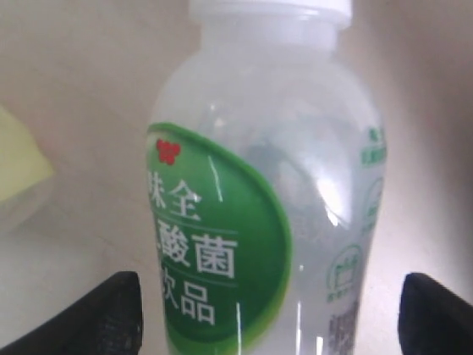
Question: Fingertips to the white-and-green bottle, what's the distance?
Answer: 5.5 centimeters

